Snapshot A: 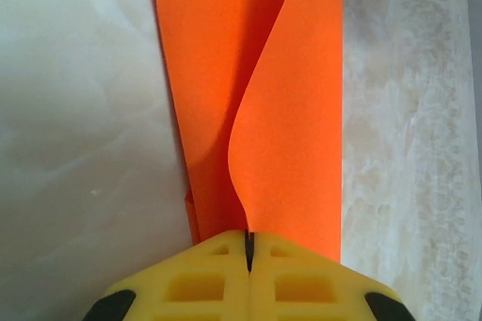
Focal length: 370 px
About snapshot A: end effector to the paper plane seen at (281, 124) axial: 0.9 in.
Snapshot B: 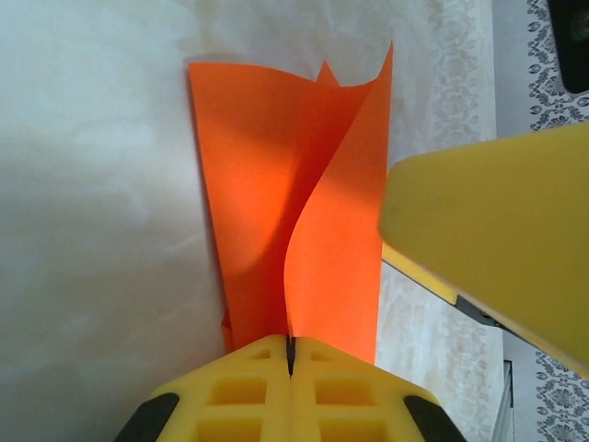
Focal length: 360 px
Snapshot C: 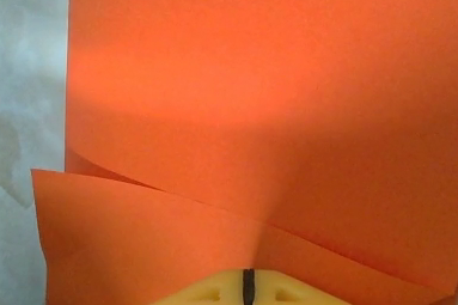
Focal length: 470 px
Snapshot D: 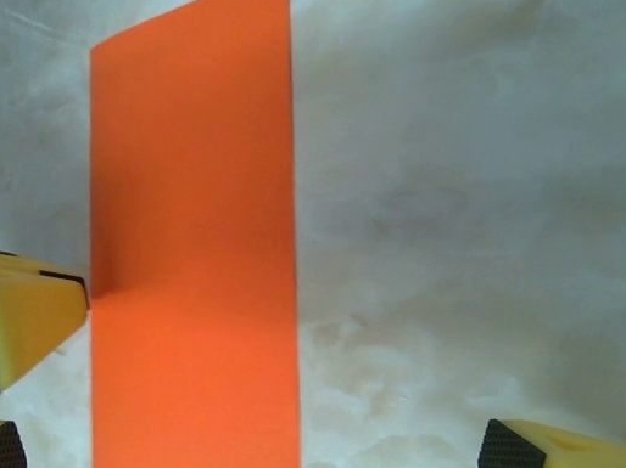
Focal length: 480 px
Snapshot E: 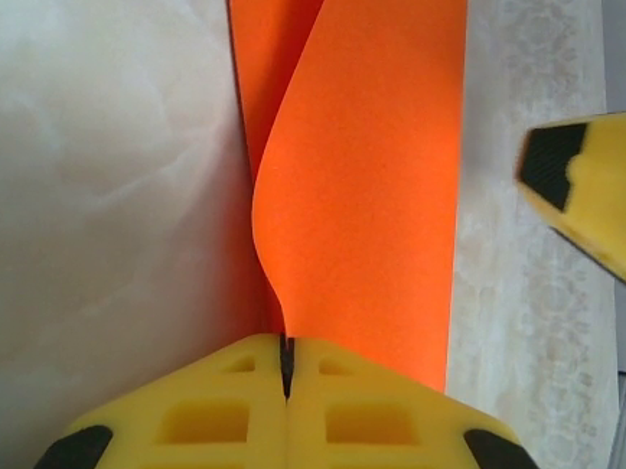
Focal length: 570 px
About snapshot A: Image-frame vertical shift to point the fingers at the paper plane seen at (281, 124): Up.
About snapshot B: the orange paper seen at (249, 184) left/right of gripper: Left.
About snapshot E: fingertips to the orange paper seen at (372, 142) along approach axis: 1.5 in.
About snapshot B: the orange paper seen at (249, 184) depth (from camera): 3.7 in.
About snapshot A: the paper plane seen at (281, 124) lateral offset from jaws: Right: 0.3 in.
